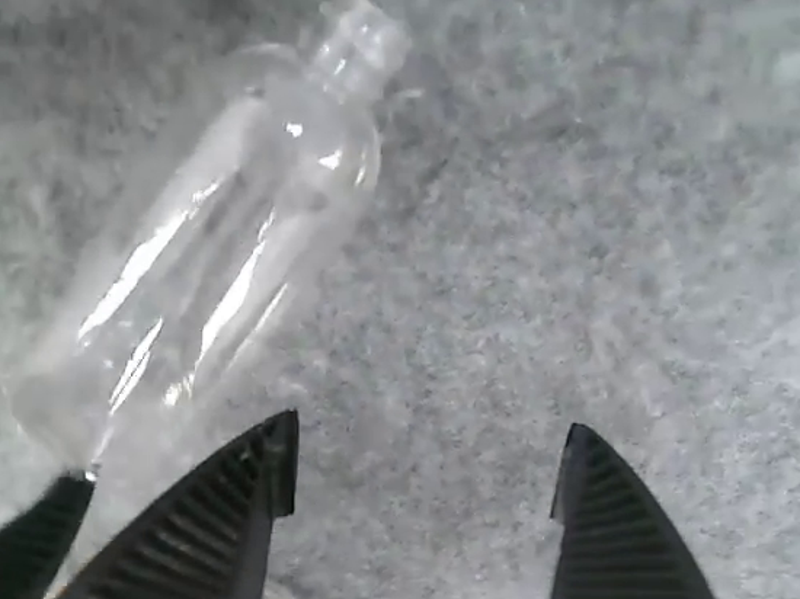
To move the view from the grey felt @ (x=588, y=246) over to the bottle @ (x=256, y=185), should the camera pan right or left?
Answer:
left
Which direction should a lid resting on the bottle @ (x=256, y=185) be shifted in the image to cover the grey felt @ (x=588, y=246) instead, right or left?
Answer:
right
